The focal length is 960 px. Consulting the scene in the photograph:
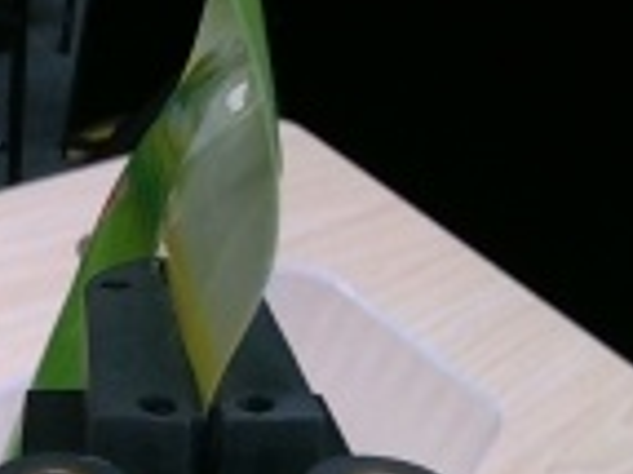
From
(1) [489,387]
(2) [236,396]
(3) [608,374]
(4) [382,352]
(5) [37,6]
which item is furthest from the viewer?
(5) [37,6]

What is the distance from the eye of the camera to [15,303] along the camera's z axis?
526 millimetres

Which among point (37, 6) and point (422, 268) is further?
point (37, 6)

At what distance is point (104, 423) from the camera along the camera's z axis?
81 mm

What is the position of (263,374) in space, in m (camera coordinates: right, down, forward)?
(-0.005, 0.013, 0.092)

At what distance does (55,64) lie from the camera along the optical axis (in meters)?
2.020

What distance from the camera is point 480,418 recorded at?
450 mm

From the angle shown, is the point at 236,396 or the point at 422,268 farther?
the point at 422,268

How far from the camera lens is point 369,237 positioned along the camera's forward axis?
2.296 ft

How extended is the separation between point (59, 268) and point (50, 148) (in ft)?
4.106

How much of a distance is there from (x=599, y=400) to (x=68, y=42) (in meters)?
1.747

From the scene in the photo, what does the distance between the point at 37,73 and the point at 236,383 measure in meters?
1.992

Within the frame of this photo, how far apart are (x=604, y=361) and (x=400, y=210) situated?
0.570ft

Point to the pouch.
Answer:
(219, 179)

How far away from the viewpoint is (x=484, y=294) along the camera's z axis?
0.688m

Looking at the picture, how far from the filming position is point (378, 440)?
48.2 cm

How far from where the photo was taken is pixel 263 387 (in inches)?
3.49

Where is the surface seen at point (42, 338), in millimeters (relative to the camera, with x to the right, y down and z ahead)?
(-149, 55, 509)
